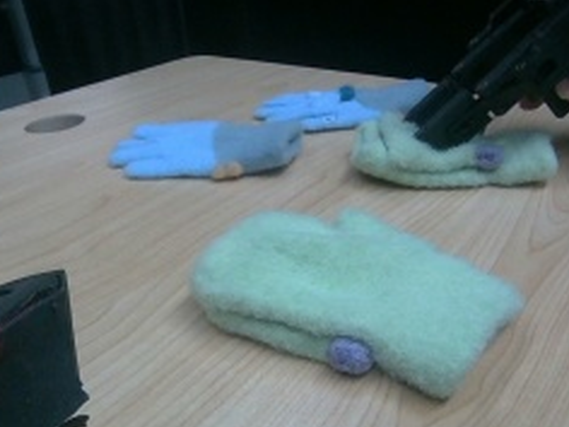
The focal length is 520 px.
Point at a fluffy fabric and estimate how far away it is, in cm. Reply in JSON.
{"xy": [343, 293], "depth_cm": 18.8}
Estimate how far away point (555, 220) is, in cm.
26.2
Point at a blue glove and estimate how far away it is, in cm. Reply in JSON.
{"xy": [213, 148], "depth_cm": 33.6}
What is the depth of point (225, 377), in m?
0.18
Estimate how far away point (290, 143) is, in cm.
33.0
